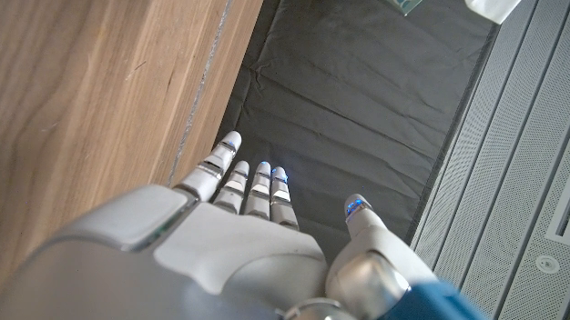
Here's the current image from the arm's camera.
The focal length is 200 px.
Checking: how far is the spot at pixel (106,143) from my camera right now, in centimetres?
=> Roughly 24.1cm.
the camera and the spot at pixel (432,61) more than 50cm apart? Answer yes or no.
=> Yes.
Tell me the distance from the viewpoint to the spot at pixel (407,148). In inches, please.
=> Roughly 30.1in.
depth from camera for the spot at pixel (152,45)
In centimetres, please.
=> Roughly 26.1cm.
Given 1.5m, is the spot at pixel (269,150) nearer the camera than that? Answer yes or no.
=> Yes.
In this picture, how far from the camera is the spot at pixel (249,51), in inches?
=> Roughly 27.6in.
